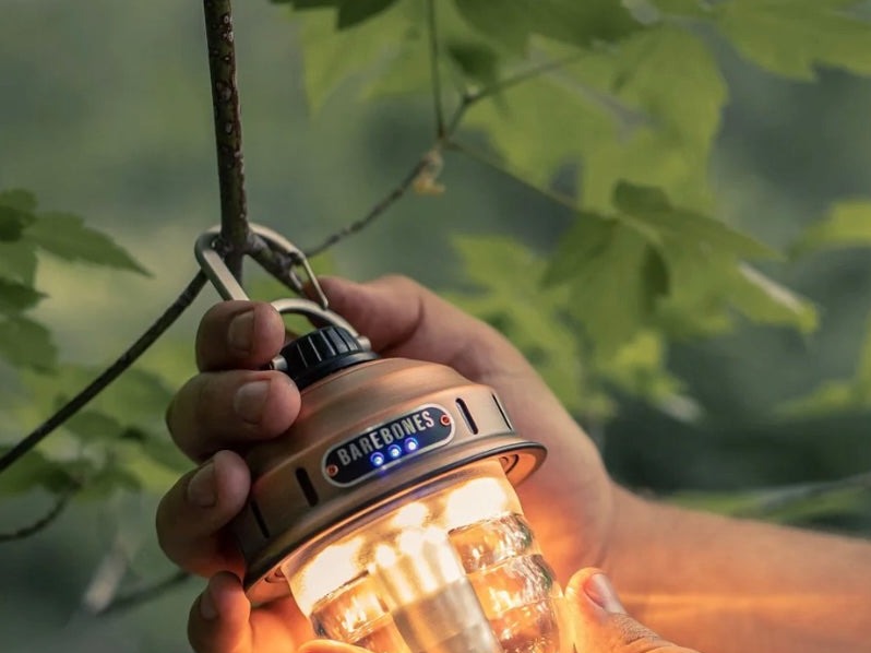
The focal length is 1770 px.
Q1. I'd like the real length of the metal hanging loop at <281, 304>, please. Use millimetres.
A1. It measures roughly 58 mm.

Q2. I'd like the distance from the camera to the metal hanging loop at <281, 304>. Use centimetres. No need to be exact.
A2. It's roughly 51 cm from the lens.

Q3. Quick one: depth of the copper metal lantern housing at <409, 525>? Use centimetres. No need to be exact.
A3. I'd say 49 cm.

